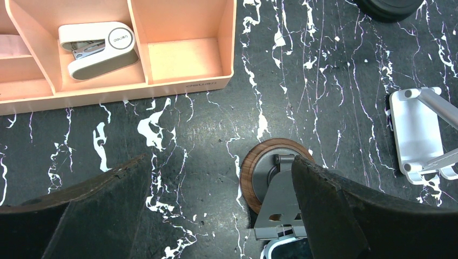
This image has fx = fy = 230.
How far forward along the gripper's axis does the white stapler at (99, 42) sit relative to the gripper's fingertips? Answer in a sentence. Counting only the direction the gripper points, the white stapler at (99, 42) is ahead of the jaw tips by 111 millimeters.
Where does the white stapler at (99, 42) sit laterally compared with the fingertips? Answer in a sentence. The left-right offset of the white stapler at (99, 42) with respect to the end effector is 109 millimeters to the left.
